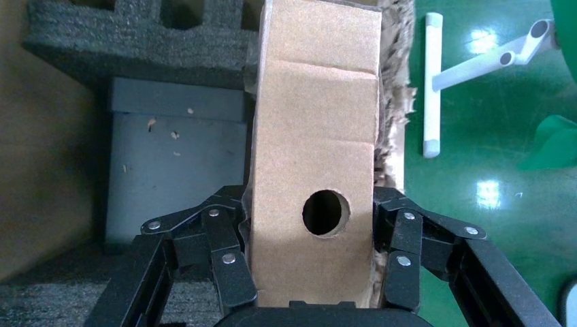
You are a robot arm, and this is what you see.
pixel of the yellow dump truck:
No yellow dump truck visible
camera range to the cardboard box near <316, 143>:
4.8 inches
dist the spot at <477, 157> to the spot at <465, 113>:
7.4 inches
